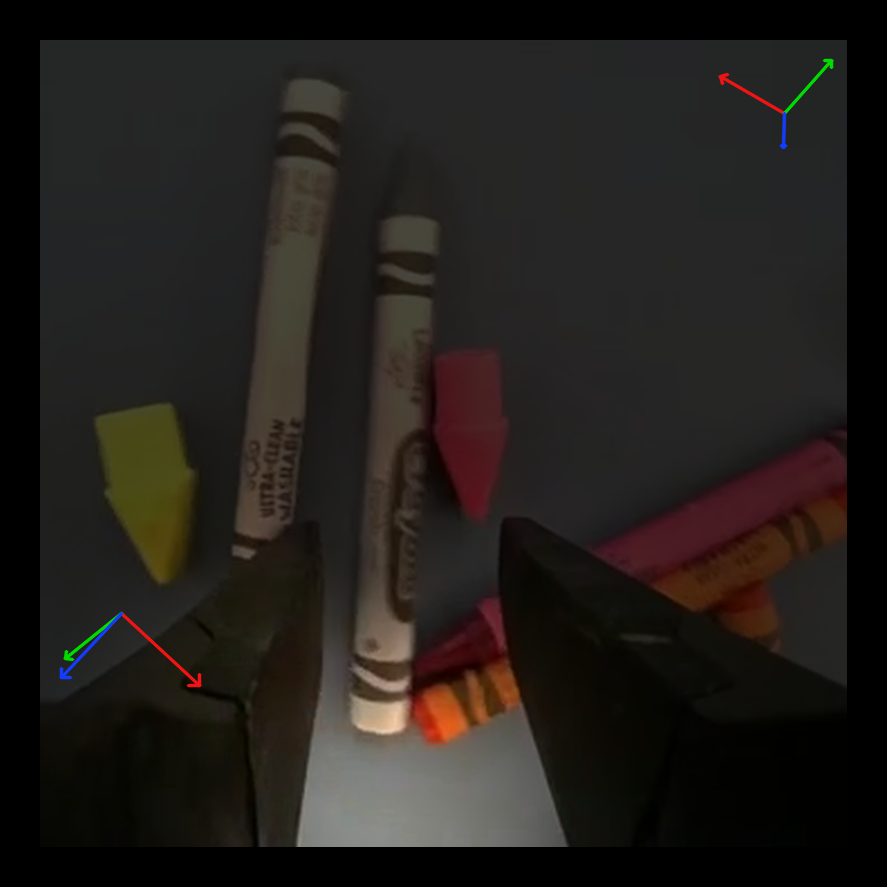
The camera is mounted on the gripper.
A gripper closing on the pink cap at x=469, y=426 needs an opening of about 1.1 centimetres.
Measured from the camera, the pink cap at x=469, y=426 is 10.6 centimetres away.
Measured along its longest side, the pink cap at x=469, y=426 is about 2.6 centimetres.
